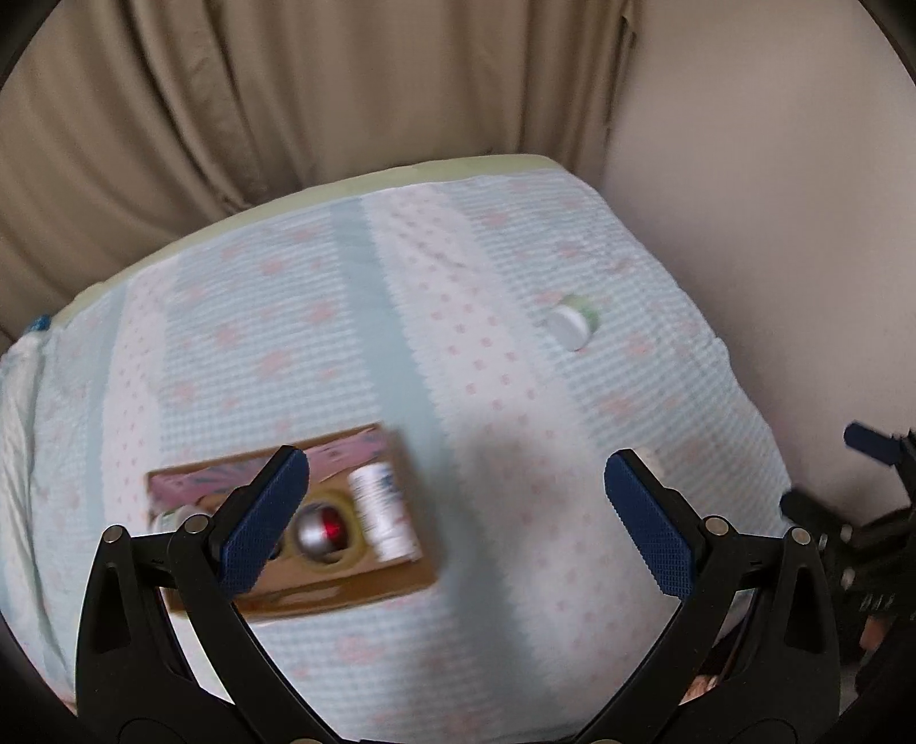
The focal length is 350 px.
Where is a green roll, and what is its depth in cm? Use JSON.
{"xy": [574, 322], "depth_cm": 45.4}
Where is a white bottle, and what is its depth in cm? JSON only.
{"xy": [382, 510], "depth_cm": 33.7}
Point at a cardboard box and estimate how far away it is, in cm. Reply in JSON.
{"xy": [355, 590], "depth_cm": 27.7}
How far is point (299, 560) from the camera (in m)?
0.337
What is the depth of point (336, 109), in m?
0.559
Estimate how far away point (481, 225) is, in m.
0.616
